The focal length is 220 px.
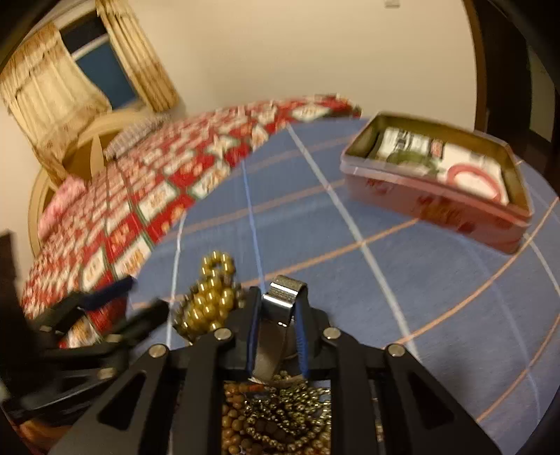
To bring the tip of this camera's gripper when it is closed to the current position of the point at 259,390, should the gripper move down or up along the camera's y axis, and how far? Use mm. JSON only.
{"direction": "down", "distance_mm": 60}

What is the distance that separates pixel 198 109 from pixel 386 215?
8.245 feet

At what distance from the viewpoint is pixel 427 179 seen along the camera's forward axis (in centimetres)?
13.5

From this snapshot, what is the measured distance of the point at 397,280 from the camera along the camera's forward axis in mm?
140

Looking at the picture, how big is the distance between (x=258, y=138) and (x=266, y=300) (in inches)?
13.92

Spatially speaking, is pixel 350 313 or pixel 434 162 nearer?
pixel 350 313

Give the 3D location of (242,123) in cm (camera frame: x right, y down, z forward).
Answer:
(-7.7, -28.8, 47.6)

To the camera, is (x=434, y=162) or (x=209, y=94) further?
(x=209, y=94)

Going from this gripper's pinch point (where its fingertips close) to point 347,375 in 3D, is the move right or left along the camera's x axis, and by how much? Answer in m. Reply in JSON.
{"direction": "right", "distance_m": 0.022}

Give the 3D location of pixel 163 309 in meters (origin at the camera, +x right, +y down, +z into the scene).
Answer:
(-0.074, 0.048, 0.125)

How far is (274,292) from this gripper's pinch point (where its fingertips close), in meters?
0.017

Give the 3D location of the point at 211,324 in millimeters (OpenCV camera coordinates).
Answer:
(-45, 62, 143)

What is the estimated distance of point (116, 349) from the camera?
0.275 feet

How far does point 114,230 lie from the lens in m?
0.343

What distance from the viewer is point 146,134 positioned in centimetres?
134.4

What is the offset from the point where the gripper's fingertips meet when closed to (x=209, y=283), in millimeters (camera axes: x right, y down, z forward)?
(-52, -1, 34)

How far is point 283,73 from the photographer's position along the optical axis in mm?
1271

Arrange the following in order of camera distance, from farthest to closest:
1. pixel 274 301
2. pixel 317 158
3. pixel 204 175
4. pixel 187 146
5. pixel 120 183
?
pixel 120 183 → pixel 187 146 → pixel 204 175 → pixel 317 158 → pixel 274 301

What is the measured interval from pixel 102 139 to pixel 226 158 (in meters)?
1.891

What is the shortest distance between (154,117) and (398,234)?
195.4cm

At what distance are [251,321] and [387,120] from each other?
0.305 m

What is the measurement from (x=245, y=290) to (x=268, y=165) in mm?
187

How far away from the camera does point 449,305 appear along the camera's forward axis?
110 millimetres

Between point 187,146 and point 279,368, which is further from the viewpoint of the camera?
point 187,146

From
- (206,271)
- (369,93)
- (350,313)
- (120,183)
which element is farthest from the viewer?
(369,93)

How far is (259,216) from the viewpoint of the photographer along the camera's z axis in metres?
0.232

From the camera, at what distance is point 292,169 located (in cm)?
27.2
